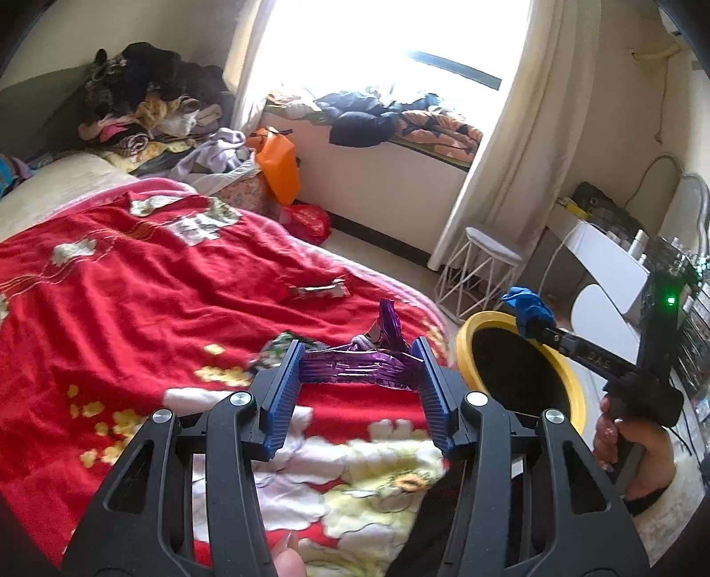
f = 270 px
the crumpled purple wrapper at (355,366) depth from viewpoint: 10.6 cm
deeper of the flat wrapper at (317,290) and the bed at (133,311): the flat wrapper
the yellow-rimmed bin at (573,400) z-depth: 31.6 cm
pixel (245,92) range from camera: 132.6 cm
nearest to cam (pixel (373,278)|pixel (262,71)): pixel (373,278)
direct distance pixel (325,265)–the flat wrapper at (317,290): 7.8 cm
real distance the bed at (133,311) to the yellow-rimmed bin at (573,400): 64.5 cm
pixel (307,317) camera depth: 32.6 cm
